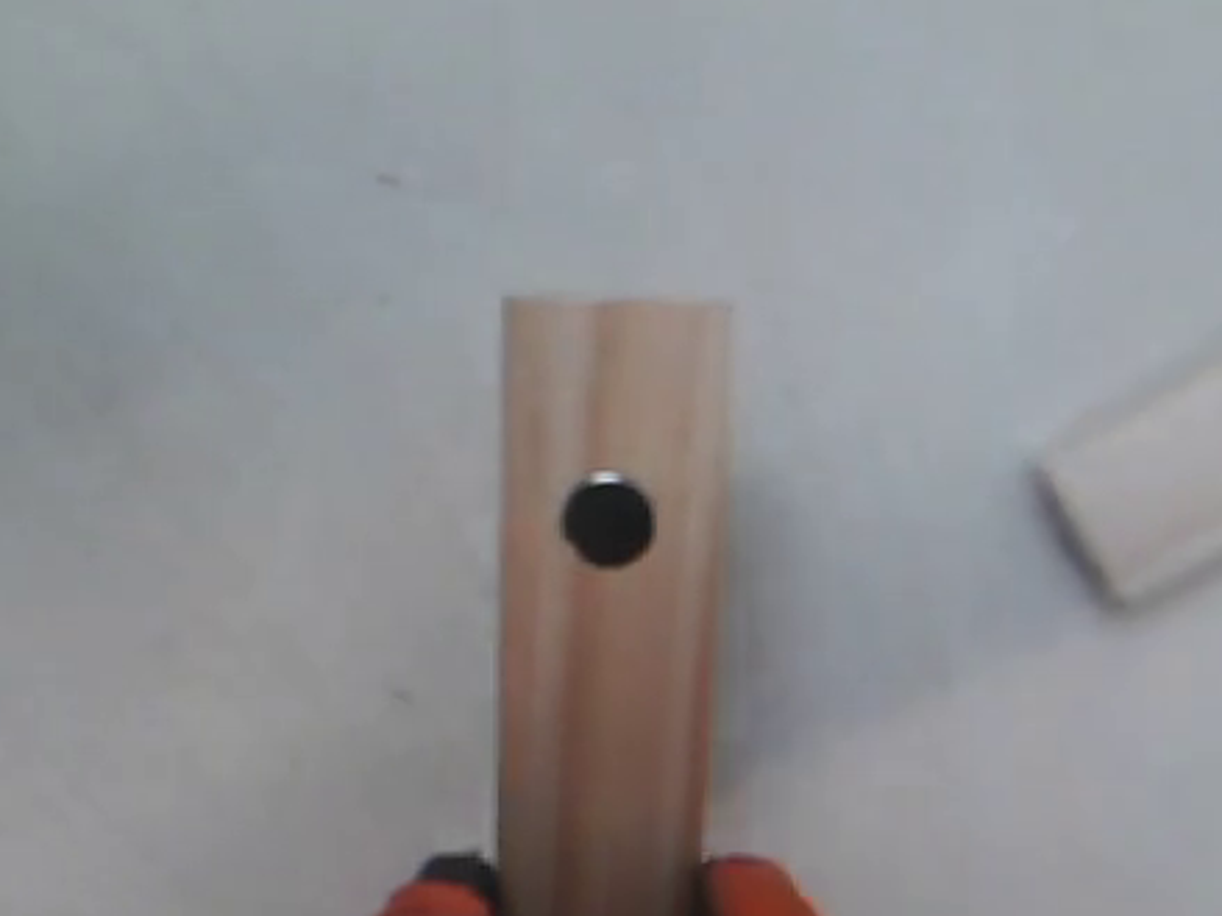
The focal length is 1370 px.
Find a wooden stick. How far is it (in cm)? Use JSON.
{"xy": [616, 393], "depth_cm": 9.9}
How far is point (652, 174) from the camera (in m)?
0.136
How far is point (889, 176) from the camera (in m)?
0.138
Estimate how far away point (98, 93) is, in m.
0.129
